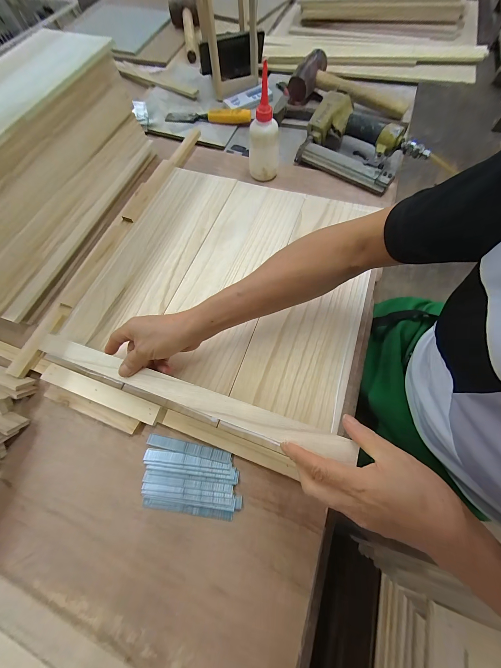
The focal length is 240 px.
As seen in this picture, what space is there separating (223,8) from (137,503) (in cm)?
159.3

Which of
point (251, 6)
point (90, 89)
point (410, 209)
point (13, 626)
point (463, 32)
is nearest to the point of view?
point (410, 209)

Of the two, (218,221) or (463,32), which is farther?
(463,32)

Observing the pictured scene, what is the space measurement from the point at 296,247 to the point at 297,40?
0.972 m

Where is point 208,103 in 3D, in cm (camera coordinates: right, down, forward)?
(-11.7, -64.0, 67.1)

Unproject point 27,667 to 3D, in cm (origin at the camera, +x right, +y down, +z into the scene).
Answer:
(-22.0, 32.8, 23.8)

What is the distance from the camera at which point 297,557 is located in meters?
0.275

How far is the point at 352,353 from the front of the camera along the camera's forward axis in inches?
14.25

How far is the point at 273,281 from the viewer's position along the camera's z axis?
11.08 inches

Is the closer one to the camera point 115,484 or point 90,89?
point 115,484

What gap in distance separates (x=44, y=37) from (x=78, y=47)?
0.076 meters

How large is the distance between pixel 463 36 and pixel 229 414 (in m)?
1.223

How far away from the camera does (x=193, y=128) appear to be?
24.92 inches

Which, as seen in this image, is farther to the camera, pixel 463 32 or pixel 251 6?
pixel 463 32

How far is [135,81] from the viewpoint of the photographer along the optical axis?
0.763 meters

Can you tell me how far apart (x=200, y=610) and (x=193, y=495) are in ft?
0.359

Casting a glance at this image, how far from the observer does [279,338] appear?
377 millimetres

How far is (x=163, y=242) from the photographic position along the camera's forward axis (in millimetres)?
466

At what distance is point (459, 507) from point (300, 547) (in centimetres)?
17.7

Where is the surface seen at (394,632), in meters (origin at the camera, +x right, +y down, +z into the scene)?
(0.182, 0.377, 0.306)

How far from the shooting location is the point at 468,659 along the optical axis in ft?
0.786

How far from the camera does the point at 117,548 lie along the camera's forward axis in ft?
0.944

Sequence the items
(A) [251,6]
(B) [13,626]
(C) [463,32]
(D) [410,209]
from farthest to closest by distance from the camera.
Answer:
(C) [463,32], (A) [251,6], (B) [13,626], (D) [410,209]
